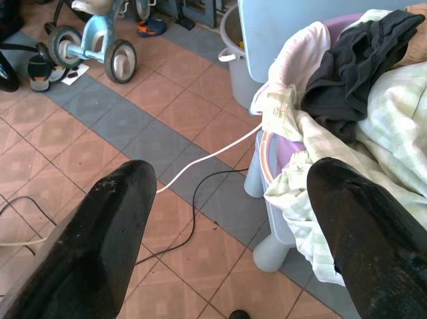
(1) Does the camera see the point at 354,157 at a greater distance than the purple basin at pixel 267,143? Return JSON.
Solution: {"value": false}
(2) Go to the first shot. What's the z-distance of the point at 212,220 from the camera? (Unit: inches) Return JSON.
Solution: {"value_in": 34.6}
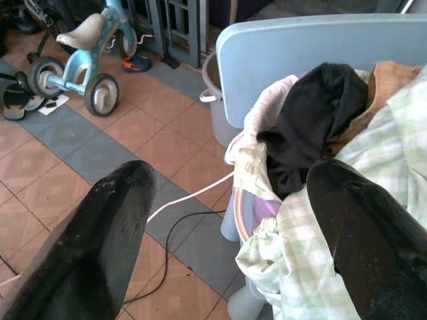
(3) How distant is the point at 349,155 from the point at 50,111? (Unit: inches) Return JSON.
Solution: {"value_in": 47.5}
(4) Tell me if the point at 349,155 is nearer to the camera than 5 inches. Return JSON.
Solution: {"value": false}
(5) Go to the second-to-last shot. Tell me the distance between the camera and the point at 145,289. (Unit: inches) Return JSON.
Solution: {"value_in": 31.4}
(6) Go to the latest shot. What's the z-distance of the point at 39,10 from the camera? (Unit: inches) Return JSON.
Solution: {"value_in": 45.8}
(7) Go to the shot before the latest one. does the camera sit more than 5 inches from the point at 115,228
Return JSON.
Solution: {"value": false}
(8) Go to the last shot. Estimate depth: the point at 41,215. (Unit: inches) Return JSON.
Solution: {"value_in": 34.9}
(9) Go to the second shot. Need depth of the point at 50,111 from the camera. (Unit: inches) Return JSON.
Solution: {"value_in": 44.2}
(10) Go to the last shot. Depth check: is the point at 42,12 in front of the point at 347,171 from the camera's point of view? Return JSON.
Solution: {"value": false}
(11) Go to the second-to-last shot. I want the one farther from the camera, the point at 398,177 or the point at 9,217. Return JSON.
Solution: {"value": "point at 9,217"}
